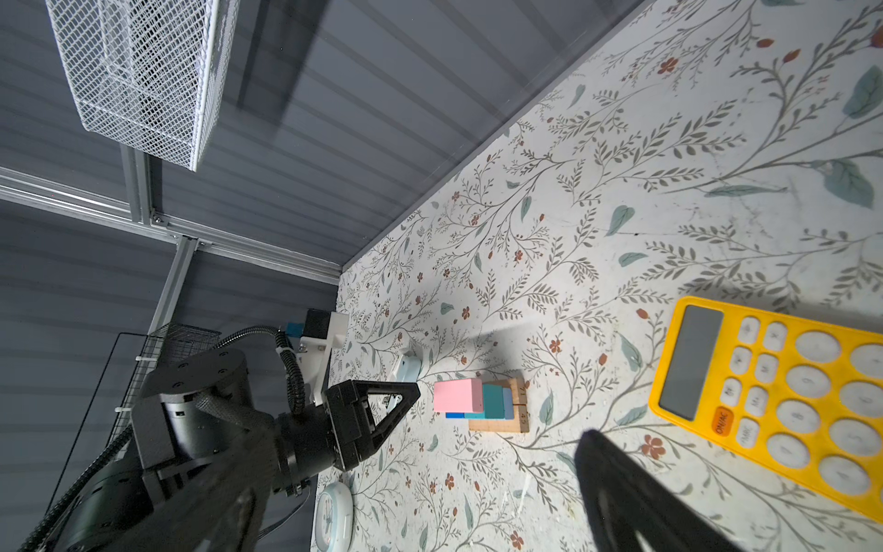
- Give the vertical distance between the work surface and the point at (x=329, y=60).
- 24.1 cm
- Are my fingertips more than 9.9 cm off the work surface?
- yep
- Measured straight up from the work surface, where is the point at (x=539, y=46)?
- 3.2 cm
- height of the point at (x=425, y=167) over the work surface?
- 2.2 cm
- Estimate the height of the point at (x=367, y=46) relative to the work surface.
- 20.8 cm
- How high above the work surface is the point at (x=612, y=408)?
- 0.0 cm
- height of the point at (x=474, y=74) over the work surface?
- 7.4 cm
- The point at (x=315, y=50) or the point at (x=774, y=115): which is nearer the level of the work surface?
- the point at (x=774, y=115)
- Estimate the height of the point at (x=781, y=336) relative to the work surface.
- 1.6 cm
